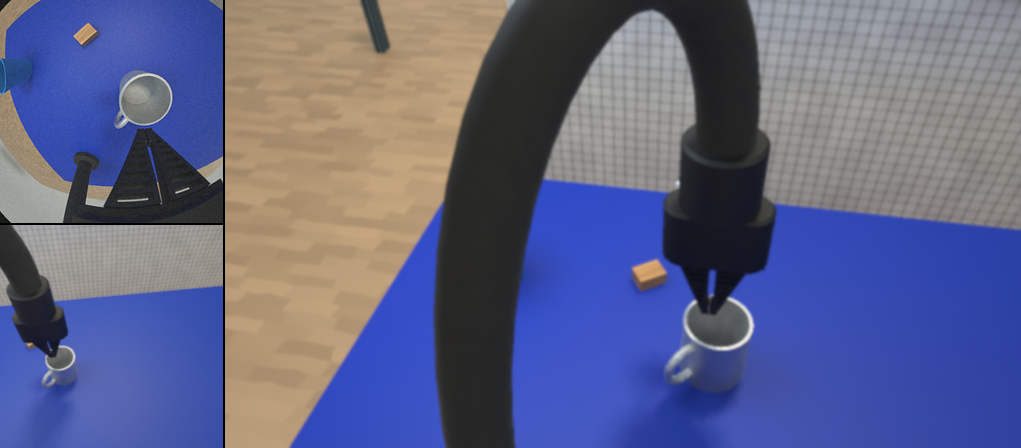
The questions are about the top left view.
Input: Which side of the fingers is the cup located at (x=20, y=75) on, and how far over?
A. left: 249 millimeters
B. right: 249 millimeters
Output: A
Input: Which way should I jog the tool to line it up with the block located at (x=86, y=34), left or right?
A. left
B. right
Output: A
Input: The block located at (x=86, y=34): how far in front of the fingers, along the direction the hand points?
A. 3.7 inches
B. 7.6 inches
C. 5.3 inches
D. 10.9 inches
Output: A
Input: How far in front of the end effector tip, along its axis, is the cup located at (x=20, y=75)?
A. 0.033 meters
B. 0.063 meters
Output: B
